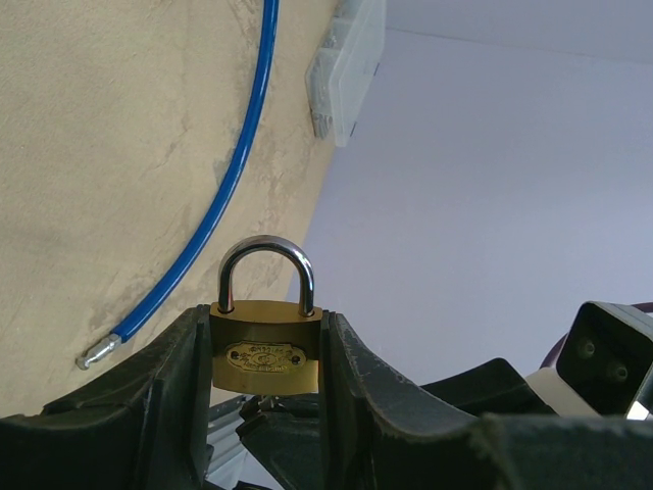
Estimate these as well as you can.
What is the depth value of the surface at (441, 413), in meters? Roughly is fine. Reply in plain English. Relative to the camera, the surface at (441, 413) sits at a depth of 0.07 m.
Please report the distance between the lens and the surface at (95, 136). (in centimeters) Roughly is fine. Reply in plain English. In this image, the depth of the surface at (95, 136) is roughly 24 cm.
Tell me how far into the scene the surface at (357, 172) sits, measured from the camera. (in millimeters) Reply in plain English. Relative to the camera, the surface at (357, 172) sits at a depth of 792 mm.
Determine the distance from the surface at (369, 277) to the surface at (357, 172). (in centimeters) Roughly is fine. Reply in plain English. The Euclidean distance from the surface at (369, 277) to the surface at (357, 172) measures 19 cm.
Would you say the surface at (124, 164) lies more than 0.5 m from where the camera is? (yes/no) no
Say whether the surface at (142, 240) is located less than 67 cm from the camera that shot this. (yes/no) yes
